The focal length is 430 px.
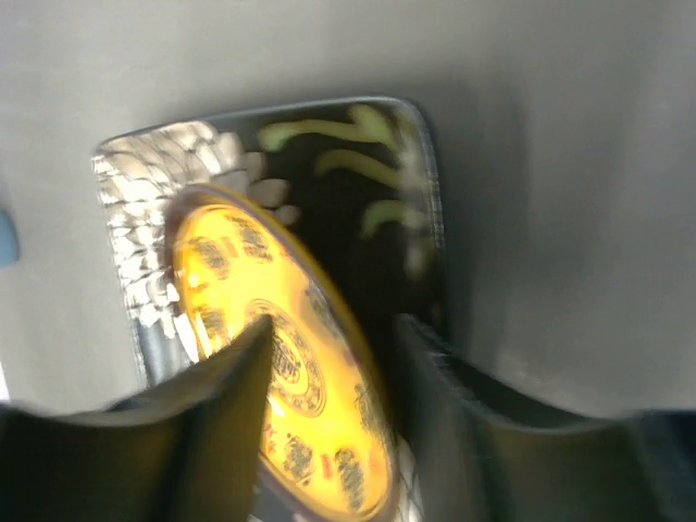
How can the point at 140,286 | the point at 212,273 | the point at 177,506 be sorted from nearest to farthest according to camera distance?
the point at 177,506
the point at 212,273
the point at 140,286

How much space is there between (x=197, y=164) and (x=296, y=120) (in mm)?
67

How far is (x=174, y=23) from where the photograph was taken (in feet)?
0.645

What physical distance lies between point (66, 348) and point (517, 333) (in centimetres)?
39.7

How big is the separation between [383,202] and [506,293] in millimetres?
50

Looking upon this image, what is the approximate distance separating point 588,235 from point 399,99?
2.89 inches

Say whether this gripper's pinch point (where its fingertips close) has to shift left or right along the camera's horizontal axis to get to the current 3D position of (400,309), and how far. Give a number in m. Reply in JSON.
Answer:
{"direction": "right", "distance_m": 0.021}

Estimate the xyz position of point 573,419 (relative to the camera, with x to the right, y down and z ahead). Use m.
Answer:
(0.034, 0.023, 0.063)

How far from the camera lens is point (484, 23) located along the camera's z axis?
12.3 centimetres

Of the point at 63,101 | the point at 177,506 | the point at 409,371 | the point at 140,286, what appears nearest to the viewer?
the point at 177,506

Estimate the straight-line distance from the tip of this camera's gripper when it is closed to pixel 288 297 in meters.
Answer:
0.020

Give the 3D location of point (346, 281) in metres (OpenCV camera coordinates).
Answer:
(-0.001, 0.006, 0.153)

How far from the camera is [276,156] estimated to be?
0.517 ft

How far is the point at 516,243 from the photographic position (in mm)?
133

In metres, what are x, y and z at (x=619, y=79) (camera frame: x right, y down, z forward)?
(0.070, -0.047, 0.108)

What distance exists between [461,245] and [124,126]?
20.6 centimetres

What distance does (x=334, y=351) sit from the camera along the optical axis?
0.143 meters

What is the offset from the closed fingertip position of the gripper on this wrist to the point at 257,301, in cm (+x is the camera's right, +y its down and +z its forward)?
(-3.3, -0.5, 2.3)

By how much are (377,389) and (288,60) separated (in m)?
0.127

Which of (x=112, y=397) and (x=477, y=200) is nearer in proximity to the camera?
(x=477, y=200)

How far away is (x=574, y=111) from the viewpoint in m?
0.115

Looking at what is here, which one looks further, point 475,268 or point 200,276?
point 200,276

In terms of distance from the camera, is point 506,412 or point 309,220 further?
point 309,220

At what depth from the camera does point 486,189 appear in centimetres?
13.4

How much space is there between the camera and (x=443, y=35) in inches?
5.12

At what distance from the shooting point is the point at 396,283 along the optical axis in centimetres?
13.9

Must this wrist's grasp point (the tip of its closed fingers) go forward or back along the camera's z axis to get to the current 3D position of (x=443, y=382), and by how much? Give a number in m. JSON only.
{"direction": "back", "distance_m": 0.062}
